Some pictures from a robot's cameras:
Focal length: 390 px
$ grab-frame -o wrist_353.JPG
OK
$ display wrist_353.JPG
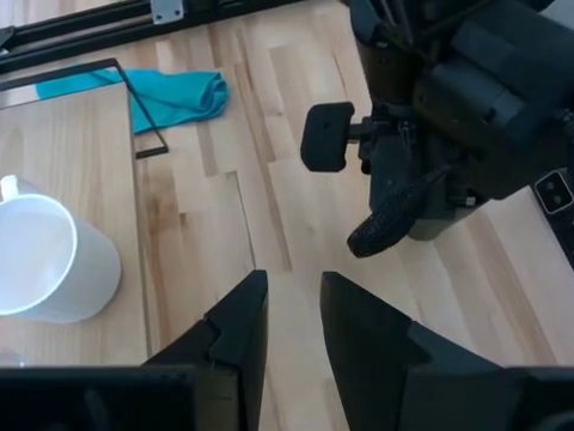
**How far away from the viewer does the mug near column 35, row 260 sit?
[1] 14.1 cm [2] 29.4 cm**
2

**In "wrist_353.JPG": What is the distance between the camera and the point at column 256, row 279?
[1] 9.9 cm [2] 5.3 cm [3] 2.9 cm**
1

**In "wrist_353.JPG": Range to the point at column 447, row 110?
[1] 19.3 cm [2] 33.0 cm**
1

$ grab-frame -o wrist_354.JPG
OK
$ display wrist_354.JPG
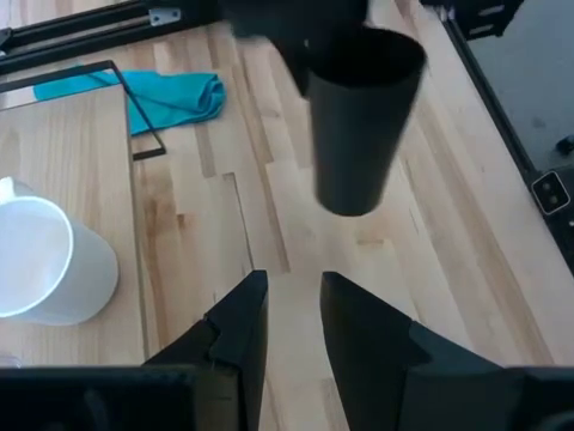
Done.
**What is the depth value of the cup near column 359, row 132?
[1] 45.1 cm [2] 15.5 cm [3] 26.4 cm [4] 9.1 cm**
3

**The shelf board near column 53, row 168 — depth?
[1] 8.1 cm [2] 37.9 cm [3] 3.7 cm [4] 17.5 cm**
2

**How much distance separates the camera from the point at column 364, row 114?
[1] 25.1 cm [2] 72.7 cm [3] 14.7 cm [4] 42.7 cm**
1

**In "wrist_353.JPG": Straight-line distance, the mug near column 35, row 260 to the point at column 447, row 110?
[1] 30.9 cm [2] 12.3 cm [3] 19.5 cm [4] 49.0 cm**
1

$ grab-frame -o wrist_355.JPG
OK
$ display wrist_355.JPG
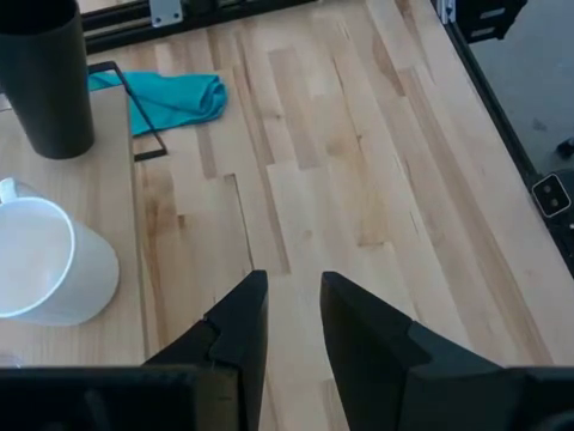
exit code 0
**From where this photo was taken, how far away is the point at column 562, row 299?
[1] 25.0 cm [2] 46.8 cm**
2

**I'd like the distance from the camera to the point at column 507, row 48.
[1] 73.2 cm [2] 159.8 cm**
2

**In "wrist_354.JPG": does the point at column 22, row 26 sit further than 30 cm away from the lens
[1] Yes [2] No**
1

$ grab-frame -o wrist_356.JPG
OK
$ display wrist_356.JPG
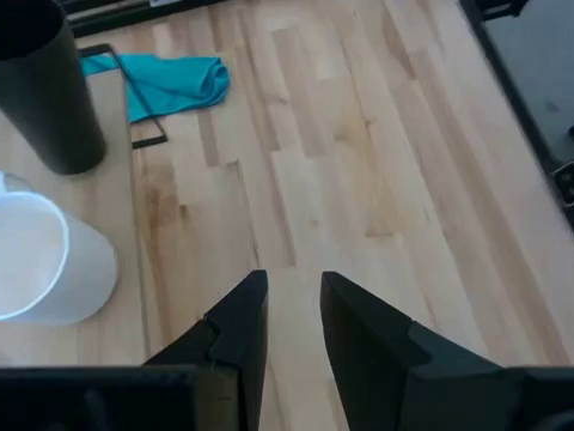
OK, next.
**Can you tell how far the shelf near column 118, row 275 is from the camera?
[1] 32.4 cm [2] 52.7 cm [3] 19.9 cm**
1

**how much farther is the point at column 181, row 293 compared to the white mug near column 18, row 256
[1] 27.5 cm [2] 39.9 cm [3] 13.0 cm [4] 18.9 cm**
4

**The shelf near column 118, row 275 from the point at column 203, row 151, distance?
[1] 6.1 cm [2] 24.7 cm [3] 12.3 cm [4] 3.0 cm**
2

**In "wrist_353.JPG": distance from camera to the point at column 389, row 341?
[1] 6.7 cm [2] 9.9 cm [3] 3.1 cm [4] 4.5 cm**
1

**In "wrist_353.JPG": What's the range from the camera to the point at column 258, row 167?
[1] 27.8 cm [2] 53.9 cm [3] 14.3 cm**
2

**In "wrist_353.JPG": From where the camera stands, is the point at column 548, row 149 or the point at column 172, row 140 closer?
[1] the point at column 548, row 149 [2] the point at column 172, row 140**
1

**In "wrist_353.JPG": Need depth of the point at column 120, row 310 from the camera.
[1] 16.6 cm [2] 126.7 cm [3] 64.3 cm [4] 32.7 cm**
4

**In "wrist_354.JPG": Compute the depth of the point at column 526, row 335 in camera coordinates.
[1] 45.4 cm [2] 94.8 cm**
1

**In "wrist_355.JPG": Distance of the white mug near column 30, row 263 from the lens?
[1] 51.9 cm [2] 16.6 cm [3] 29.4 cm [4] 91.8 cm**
3

